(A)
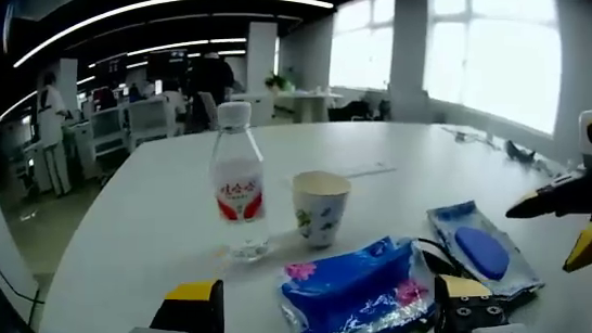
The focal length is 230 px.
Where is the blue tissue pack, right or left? right
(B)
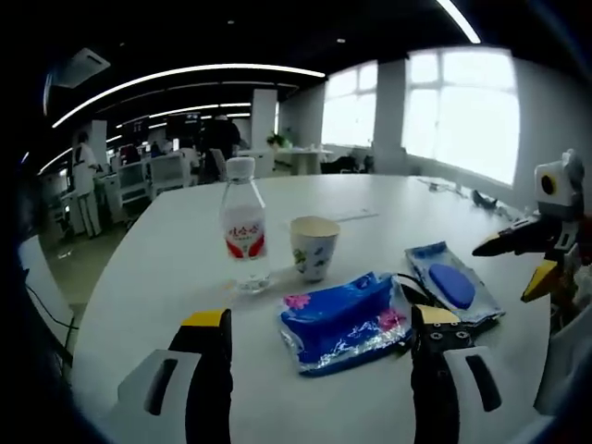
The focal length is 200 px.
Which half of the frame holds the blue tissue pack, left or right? right
